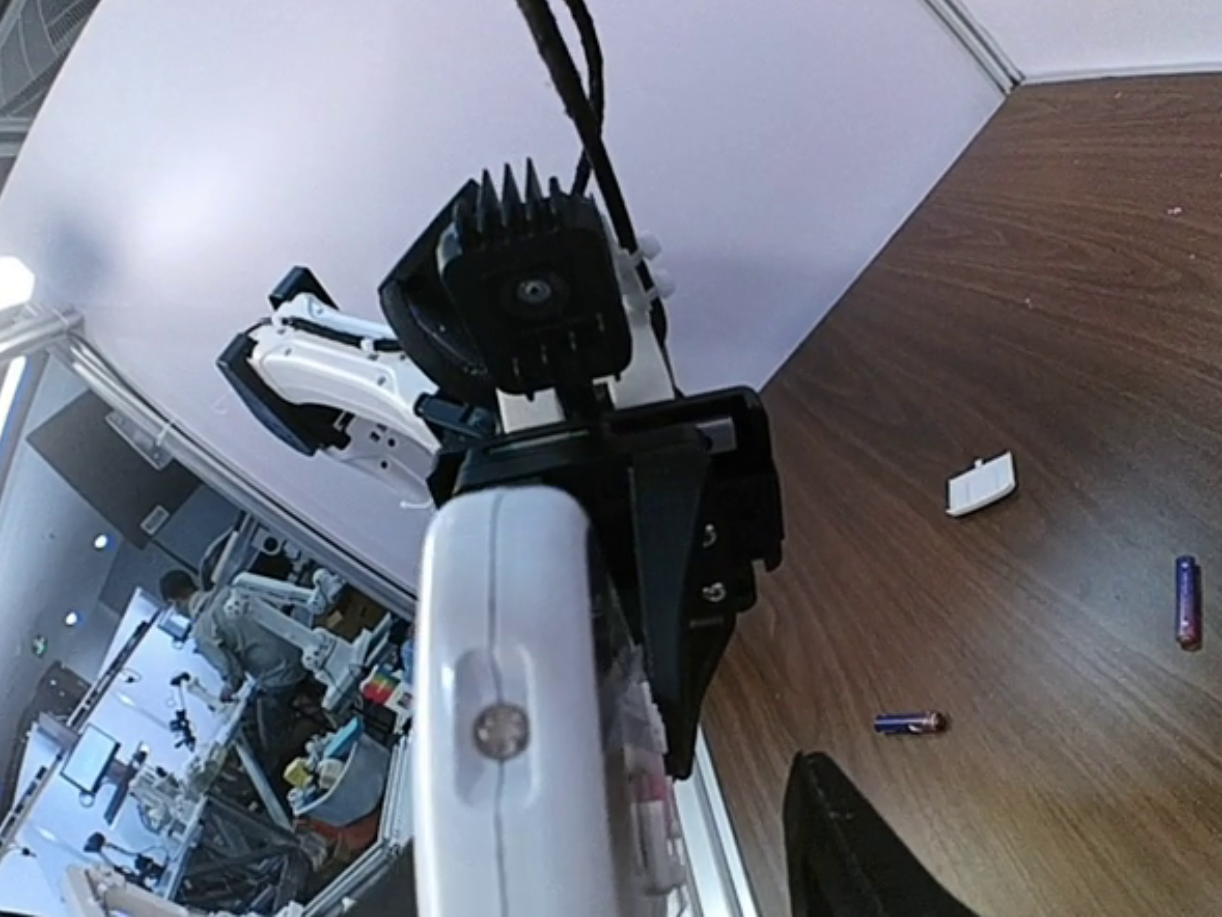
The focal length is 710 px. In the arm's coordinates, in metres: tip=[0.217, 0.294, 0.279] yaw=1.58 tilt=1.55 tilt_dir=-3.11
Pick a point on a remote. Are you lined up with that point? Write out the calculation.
Remote: at (515, 708)
Going straight down, the gripper lands: below the image
Gap right in the image ≈ 0.014 m
Gap up in the image ≈ -0.012 m, after correcting for the viewing angle (in raw pixels, the point is above the landing spot)
Image right, in the arm's axes = (cos(yaw), sin(yaw)) = (cos(1.58), sin(1.58)) = (-0.009, 1.000)
Image up, in the arm's axes = (-sin(yaw), cos(yaw)) = (-1.000, -0.009)
Move = gap right × image right + gap up × image up = 0.014 × (-0.009, 1.000) + (-0.012) × (-1.000, -0.009) = (0.012, 0.014) m
Goal = tip + move = (0.217, 0.294) + (0.012, 0.014) = (0.229, 0.308) m
Length of the move = √(0.012² + 0.014²) = 0.018 m
Lined up (within 0.02 m)? 0.018 < 0.02, so yes
